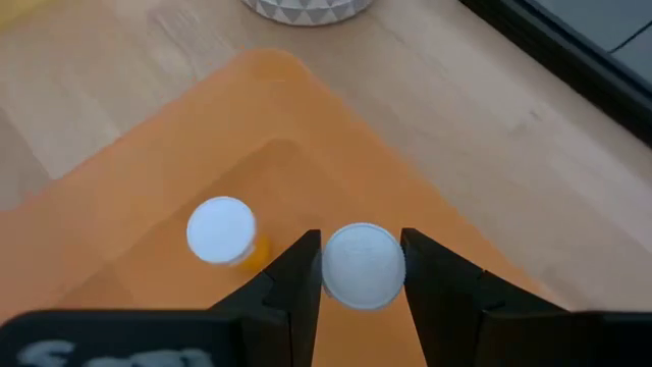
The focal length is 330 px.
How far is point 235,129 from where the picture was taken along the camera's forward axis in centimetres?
21.3

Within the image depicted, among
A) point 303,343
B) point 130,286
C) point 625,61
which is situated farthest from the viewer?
point 625,61

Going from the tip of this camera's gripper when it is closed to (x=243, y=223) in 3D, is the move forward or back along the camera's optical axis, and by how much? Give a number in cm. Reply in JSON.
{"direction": "forward", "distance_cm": 2.0}

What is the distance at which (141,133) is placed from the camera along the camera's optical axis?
21.0 centimetres

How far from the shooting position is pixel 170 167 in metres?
0.203

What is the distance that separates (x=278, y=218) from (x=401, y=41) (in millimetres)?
158

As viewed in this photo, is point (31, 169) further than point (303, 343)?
Yes

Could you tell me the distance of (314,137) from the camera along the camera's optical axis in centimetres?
21.4

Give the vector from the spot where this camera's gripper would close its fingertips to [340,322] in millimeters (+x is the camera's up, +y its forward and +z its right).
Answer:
(-55, 67, -3)

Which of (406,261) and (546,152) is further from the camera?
(546,152)

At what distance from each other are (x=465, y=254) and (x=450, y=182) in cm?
4.4

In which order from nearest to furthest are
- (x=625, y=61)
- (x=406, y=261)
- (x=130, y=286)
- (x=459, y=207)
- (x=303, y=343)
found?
(x=303, y=343) < (x=406, y=261) < (x=130, y=286) < (x=459, y=207) < (x=625, y=61)

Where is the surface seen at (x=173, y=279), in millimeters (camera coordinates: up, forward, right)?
(-52, 181, -85)

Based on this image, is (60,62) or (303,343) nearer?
(303,343)

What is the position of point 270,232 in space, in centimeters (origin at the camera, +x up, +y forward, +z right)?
(-2.8, 19.2, -3.3)

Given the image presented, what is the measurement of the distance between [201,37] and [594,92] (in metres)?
0.280

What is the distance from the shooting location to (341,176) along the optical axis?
205 millimetres

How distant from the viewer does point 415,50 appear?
0.788 ft

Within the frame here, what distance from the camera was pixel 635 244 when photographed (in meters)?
0.197

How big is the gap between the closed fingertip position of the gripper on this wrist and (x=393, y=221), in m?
0.093

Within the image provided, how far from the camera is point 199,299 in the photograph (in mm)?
178

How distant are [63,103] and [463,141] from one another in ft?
0.867

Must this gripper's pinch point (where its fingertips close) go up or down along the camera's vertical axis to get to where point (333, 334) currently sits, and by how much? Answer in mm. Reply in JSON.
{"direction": "down", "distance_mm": 61}

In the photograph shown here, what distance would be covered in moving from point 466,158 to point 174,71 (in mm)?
205

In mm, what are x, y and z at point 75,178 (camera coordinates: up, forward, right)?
(4, 198, -153)

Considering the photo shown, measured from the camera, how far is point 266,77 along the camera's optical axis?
0.747ft

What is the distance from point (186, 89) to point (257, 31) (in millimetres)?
67
